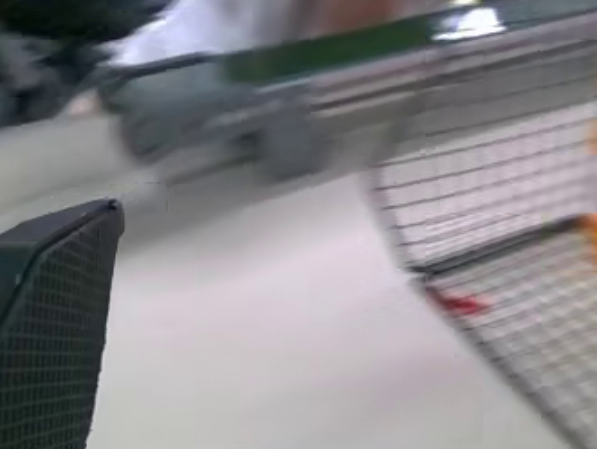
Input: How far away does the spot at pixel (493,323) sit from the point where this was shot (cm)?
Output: About 35.9 centimetres.
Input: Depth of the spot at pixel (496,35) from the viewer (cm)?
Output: Somewhere near 57.6 centimetres.
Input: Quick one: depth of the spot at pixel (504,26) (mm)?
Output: About 579 millimetres from the camera.
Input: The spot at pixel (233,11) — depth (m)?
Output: About 0.864 metres from the camera.
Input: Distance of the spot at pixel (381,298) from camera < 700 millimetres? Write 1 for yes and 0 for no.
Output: 1
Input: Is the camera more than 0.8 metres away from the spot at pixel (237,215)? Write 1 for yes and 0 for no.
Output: 0
